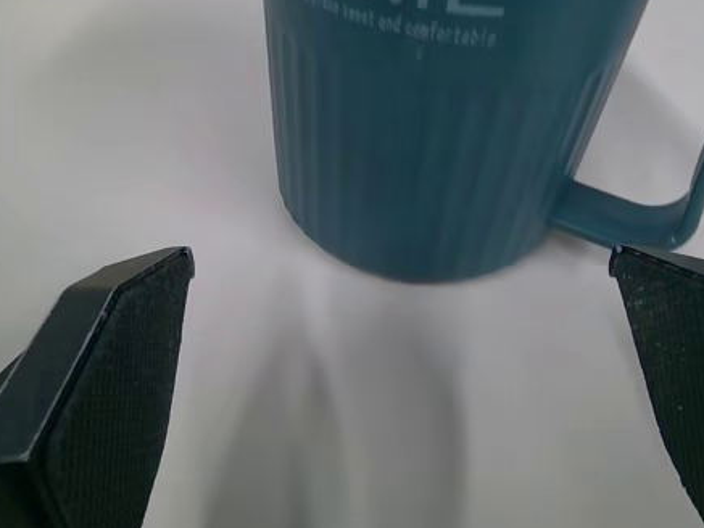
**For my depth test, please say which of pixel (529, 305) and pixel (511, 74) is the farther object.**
pixel (529, 305)

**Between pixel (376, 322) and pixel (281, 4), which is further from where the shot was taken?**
pixel (376, 322)

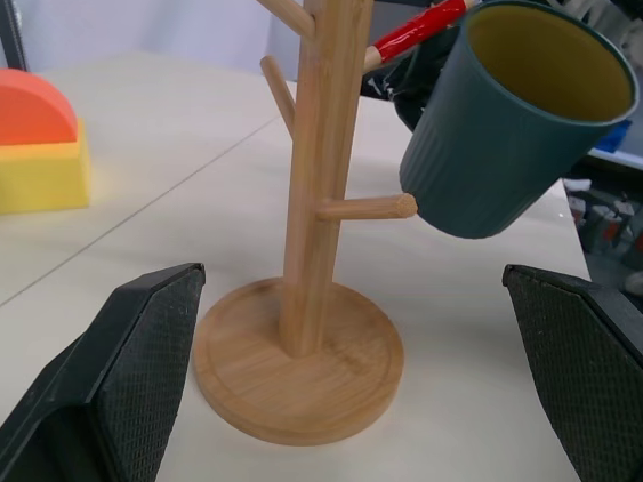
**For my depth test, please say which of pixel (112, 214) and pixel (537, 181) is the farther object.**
pixel (112, 214)

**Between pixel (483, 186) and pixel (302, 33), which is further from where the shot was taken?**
pixel (483, 186)

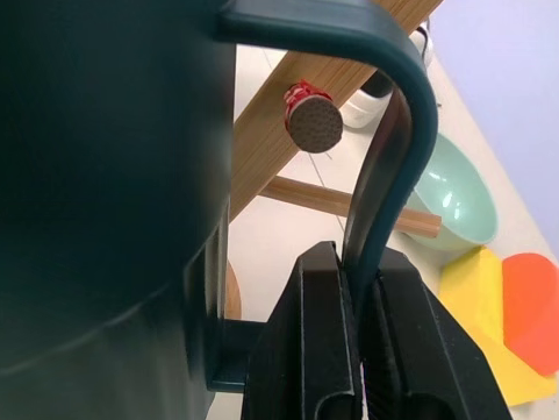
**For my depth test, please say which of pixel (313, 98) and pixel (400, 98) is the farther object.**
pixel (313, 98)

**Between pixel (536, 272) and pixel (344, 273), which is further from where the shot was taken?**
pixel (536, 272)

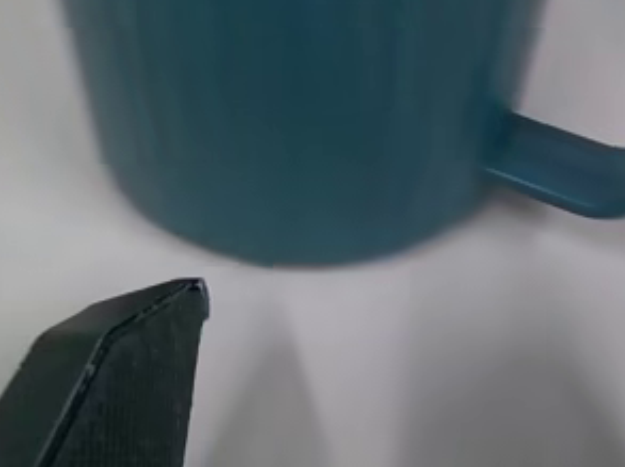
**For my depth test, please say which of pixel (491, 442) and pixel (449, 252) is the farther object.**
pixel (449, 252)

